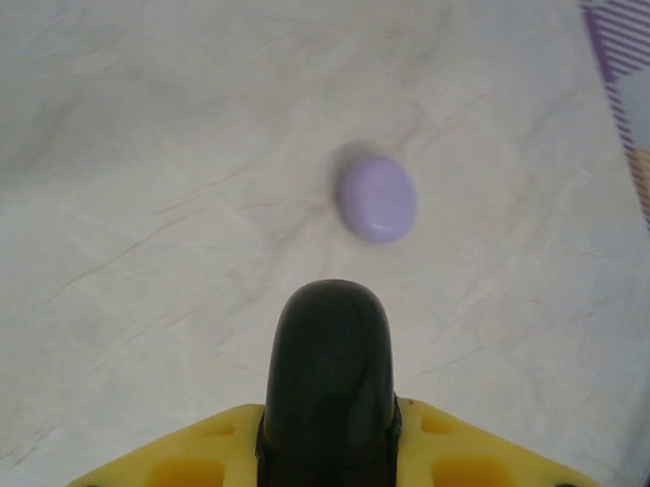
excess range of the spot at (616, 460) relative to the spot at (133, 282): 23.5cm
